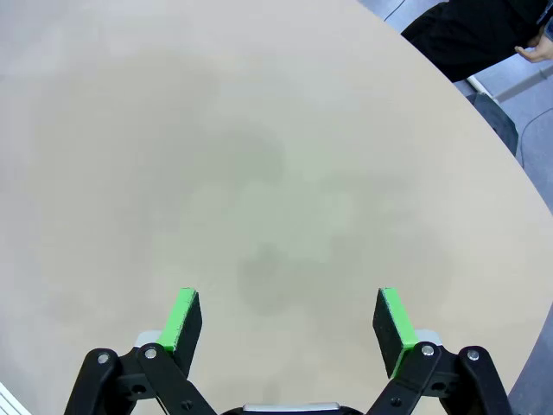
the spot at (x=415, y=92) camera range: 0.312 meters.
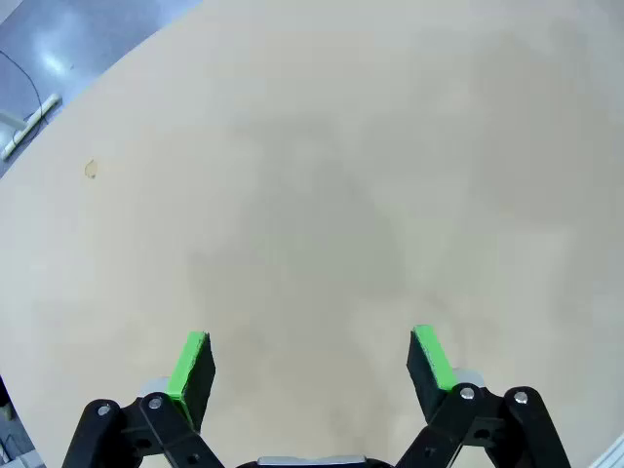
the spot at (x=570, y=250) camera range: 0.232 meters.
